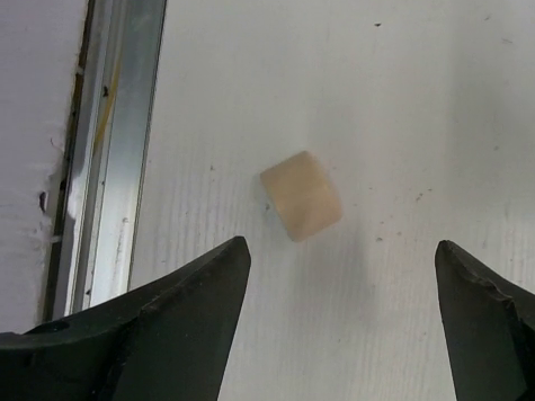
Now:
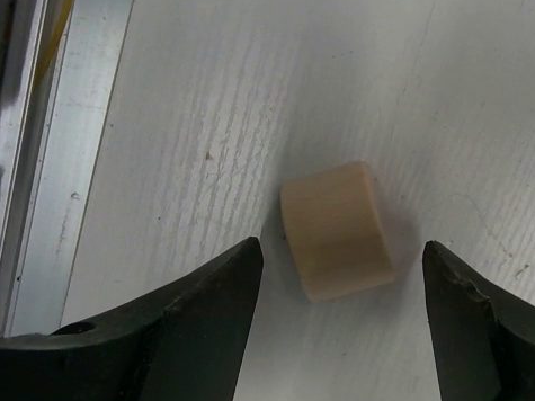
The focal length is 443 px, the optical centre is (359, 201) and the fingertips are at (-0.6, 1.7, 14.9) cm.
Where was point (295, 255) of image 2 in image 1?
[279, 215]
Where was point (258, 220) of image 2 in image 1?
[249, 201]
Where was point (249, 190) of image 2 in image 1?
[240, 183]
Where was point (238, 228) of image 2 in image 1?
[237, 208]
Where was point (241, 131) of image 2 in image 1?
[230, 148]
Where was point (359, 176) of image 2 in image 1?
[307, 159]
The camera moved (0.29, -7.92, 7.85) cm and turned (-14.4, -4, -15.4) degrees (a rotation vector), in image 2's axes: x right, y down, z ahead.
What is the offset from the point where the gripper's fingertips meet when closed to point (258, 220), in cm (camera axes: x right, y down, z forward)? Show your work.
Match in image 1: (249, 201)
Lens distortion: small
Without the rotation = (249, 201) rotated by (14.4, 4, 15.4) degrees = (297, 63)
Parallax in y = 63 − 220 = -157 px
Pixels from centre = 63 − 201 = -138 px
Depth = (focal length × move down − pixels from centre × move ahead) / parallax = (443 × (-7.92) − (-138) × 7.85) / (-157) = (-3508.56 − (-1083.3)) / (-157) = -2425.26 / (-157) = 15.4 cm
Right of the camera = (x − centre x) × depth / focal length = (258 − 359) × 15.4 / 443 = -3.5 cm
Down from the camera = (y − centre y) × depth / focal length = (220 − 201) × 15.4 / 443 = 0.7 cm
From the fingertips = (right, down, depth) − fingertips = (-3.5, 0.7, 15.4) − (-0.6, 1.7, 14.9) = (-2.9, -1.0, 0.5) cm
Would closing now pinch that exact spot? maybe
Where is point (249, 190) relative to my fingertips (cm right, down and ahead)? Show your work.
Match in image 1: (240, 183)
Lens distortion: small
Without the rotation = (240, 183) rotated by (14.4, 4, 15.4) degrees = (292, 42)
Parallax in y = 42 − 190 = -148 px
Pixels from centre = 42 − 201 = -159 px
Depth = (focal length × move down − pixels from centre × move ahead) / parallax = (443 × (-7.92) − (-159) × 7.85) / (-148) = (-3508.56 − (-1248.15)) / (-148) = -2260.41 / (-148) = 15.3 cm
Right of the camera = (x − centre x) × depth / focal length = (249 − 359) × 15.3 / 443 = -3.8 cm
Down from the camera = (y − centre y) × depth / focal length = (190 − 201) × 15.3 / 443 = -0.4 cm
From the fingertips = (right, down, depth) − fingertips = (-3.8, -0.4, 15.3) − (-0.6, 1.7, 14.9) = (-3.2, -2.1, 0.4) cm
Would closing now pinch that exact spot? no
